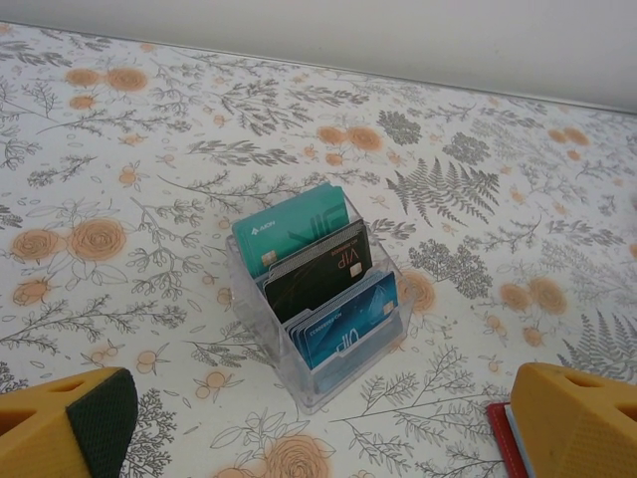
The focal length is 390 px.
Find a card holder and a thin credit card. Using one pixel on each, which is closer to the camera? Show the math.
Card holder: pixel (313, 387), depth ≈ 24.7 cm
Thin credit card: pixel (289, 226), depth ≈ 27.2 cm
Comparison: 24.7 < 27.2
Closer: card holder
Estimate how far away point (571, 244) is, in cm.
43.6
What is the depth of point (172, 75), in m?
0.43
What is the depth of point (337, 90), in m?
0.49
